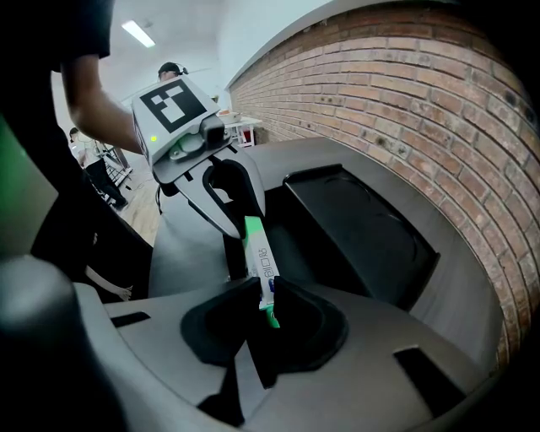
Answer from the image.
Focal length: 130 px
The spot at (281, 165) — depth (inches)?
Somewhere near 16.0 in.
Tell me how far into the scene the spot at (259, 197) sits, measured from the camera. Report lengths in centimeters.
Estimated at 16.5 cm.
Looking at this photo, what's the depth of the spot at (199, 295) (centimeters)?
I'd estimate 6.3 cm.
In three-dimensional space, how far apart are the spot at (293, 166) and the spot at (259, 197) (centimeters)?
About 28.6 cm.
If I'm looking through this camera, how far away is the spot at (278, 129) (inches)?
That's 44.4 in.
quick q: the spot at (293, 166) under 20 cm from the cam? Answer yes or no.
No
